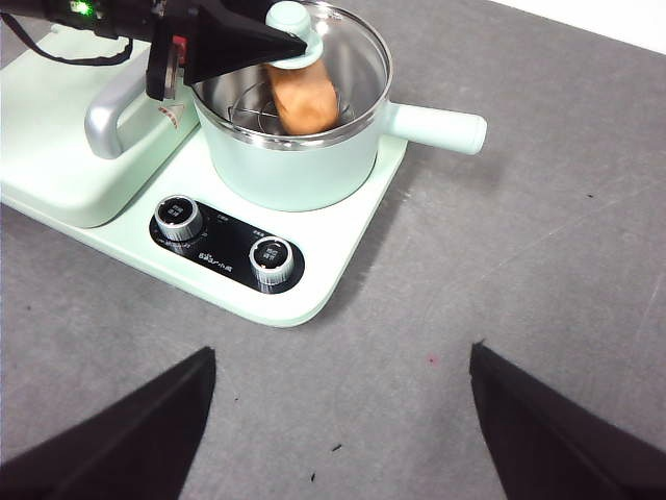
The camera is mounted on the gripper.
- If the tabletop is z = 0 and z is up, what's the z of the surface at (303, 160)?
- It's 122mm up.
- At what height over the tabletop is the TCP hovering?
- The drop is 268mm.
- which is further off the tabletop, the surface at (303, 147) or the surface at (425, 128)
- The surface at (303, 147) is higher.
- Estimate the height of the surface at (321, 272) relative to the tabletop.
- Its height is 54mm.
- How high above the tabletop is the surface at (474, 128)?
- Its height is 119mm.
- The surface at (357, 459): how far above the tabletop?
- It's 0mm up.
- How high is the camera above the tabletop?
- The camera is at 389mm.
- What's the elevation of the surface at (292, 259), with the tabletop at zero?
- It's 68mm up.
